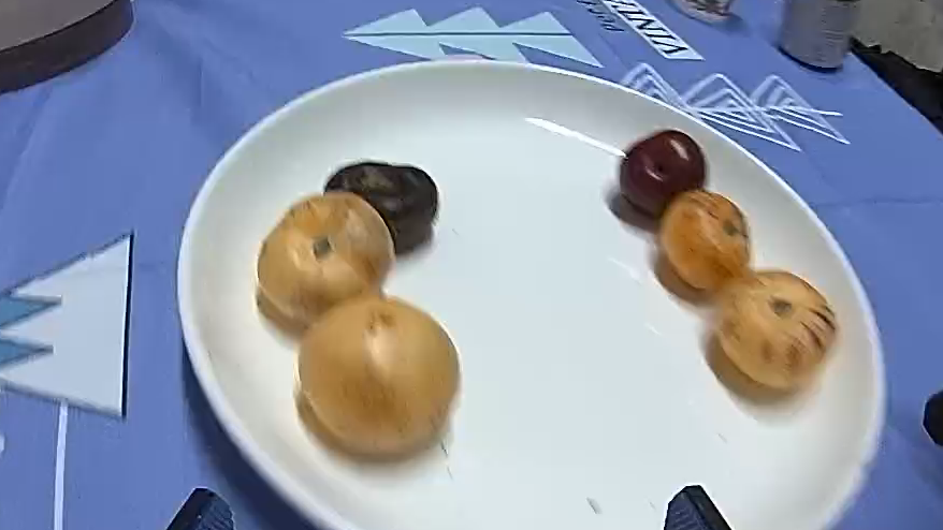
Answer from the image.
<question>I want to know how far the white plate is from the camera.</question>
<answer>~215 millimetres</answer>
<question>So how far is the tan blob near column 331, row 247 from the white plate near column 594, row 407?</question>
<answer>~101 millimetres</answer>
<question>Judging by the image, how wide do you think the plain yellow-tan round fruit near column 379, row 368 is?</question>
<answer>~44 millimetres</answer>
